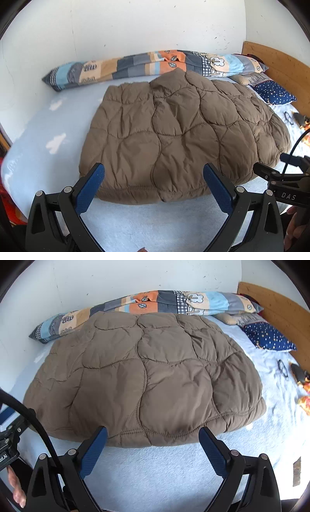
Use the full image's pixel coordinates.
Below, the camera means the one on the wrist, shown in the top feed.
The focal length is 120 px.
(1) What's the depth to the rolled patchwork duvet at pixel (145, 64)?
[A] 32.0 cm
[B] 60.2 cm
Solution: [B]
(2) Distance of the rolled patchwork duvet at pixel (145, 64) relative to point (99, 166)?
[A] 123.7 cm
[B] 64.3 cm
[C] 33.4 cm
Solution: [B]
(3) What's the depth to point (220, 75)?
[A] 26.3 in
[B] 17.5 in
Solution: [A]
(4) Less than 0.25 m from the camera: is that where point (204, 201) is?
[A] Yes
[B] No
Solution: [A]
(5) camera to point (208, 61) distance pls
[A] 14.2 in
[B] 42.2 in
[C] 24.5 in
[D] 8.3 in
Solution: [C]
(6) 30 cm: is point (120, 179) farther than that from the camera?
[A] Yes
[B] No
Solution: [B]
